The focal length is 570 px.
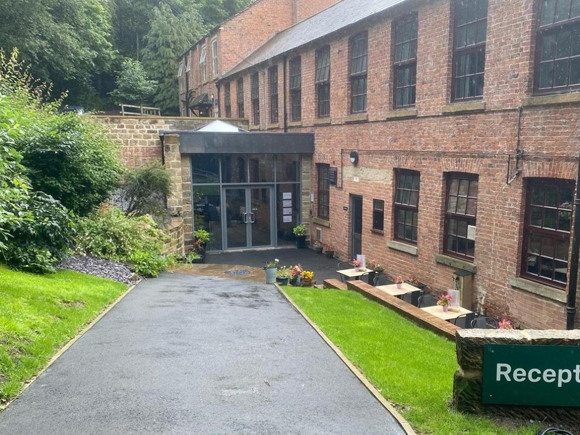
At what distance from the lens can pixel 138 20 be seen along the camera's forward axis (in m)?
50.1

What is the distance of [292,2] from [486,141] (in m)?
23.9

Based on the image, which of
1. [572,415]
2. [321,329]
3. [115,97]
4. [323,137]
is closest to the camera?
[572,415]

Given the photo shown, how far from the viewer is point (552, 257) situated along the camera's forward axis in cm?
1025

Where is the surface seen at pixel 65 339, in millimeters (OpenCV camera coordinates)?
(-3218, 1760, 8364)

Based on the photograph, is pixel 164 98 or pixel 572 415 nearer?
pixel 572 415

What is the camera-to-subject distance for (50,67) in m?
36.7

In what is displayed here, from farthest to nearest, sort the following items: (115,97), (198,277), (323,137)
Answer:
(115,97)
(323,137)
(198,277)

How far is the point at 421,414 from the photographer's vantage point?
19.2ft

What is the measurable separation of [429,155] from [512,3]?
392 cm

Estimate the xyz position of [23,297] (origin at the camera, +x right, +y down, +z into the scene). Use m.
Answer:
(-4.16, 1.27, 9.18)

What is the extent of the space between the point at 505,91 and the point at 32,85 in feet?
98.6

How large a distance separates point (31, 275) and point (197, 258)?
8.48 m

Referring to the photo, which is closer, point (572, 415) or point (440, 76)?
point (572, 415)

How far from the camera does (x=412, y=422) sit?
5704 mm

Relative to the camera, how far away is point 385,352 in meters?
8.21

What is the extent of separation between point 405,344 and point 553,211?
3.94 m

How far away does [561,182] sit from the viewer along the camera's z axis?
1001cm

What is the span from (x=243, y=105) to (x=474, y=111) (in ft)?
61.1

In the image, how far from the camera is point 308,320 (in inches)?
405

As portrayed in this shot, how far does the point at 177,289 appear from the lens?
43.7ft

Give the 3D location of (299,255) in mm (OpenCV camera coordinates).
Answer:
(344, 1357, 20306)

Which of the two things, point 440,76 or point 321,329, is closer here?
point 321,329
